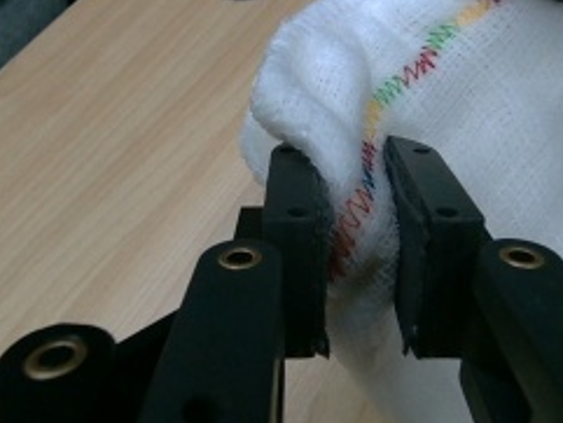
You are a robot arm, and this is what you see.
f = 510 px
Q: Guess how far the surface at (10, 52) is from the lens. [cm]
A: From the look of it, the surface at (10, 52) is 129.4cm from the camera.
Q: For this image, determine the depth of the surface at (31, 279). [cm]
A: In this image, the depth of the surface at (31, 279) is roughly 21.8cm.
Q: What's the depth to the surface at (379, 73) (cm)?
A: The surface at (379, 73) sits 10.8cm from the camera.
Q: What distance is there between the surface at (31, 279) and the surface at (330, 127) (cm)?
A: Taking depth into account, the surface at (31, 279) and the surface at (330, 127) are 17.6cm apart.
Q: The surface at (367, 185) — depth (cm)?
A: The estimated depth of the surface at (367, 185) from the camera is 9.0cm.
Q: In this picture, how far from the camera is the surface at (146, 26) (cm)?
A: The surface at (146, 26) lies at roughly 27.5cm from the camera.
